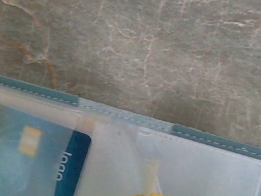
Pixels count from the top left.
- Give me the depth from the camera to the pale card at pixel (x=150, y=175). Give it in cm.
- 10.8 cm
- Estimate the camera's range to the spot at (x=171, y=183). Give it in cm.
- 10.7 cm
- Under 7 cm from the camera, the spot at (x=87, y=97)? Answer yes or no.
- no
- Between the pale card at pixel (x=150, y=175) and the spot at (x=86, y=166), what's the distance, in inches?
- 1.1 in
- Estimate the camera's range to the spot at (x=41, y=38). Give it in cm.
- 12.3 cm
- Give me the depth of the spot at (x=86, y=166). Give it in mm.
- 109 mm
